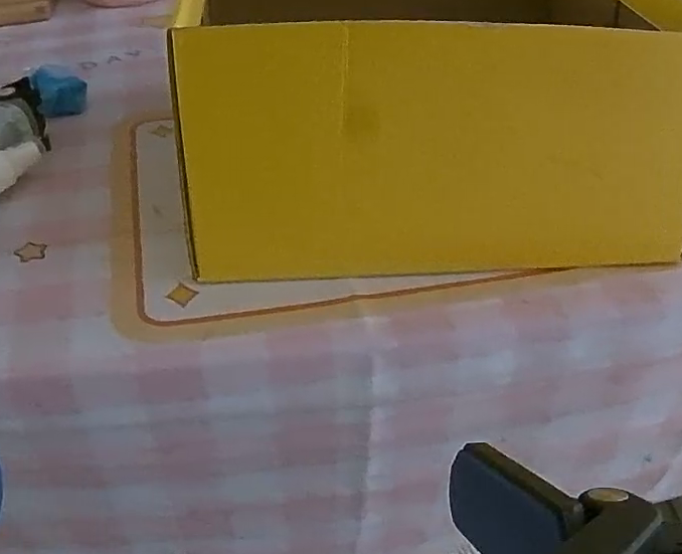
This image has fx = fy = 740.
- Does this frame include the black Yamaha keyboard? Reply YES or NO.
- NO
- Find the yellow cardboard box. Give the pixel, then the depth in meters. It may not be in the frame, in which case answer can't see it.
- (451, 139), 0.294m
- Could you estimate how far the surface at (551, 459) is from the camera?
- roughly 0.377m
